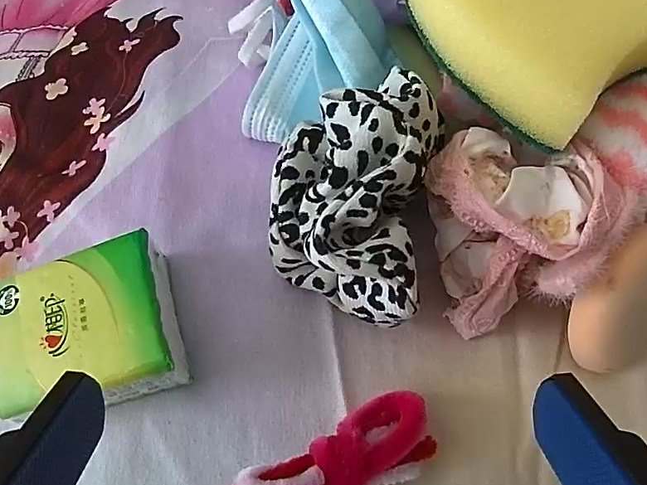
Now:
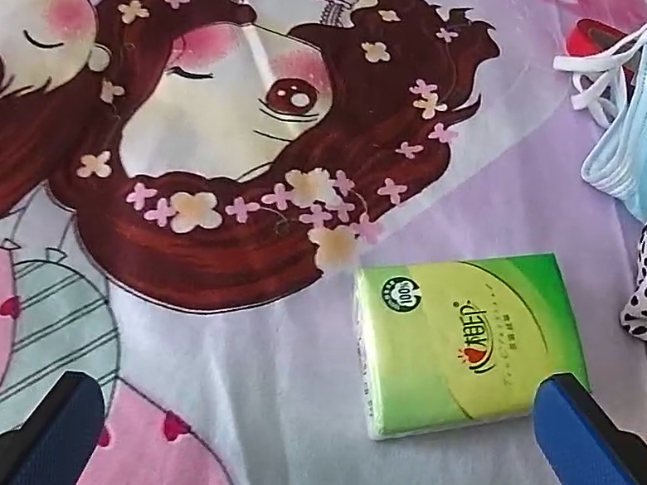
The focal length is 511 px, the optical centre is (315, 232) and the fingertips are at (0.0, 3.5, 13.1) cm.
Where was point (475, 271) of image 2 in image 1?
[64, 265]
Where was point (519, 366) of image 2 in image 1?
[90, 345]
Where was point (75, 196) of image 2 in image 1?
out of view
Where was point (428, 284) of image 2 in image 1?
[25, 287]
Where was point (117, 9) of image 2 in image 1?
out of view
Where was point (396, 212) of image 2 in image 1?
[50, 228]
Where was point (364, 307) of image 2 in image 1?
out of view
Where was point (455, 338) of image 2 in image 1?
[39, 329]
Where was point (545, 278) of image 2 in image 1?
[127, 255]
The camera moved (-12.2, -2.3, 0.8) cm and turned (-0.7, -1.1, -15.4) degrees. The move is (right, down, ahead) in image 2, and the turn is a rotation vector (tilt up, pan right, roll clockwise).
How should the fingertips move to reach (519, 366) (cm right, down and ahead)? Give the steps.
Match in image 1: (90, 345)
Lens distortion: too large to triangulate
Depth by eye ≈ 12.7 cm
Right of the camera ≈ 5.5 cm
Down from the camera ≈ 3.6 cm
Offset = (right, down, depth) - fingertips = (5.5, 3.6, 12.7) - (0.0, 3.5, 13.1) = (5.5, 0.1, -0.4) cm
Between the fingers? no
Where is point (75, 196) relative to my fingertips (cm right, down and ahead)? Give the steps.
Match in image 1: out of view, so can't triangulate
Depth by eye ≈ 16.1 cm
Right of the camera ≈ -8.2 cm
Down from the camera ≈ -1.2 cm
Offset = (right, down, depth) - fingertips = (-8.2, -1.2, 16.1) - (0.0, 3.5, 13.1) = (-8.2, -4.7, 3.0) cm
Between the fingers? no
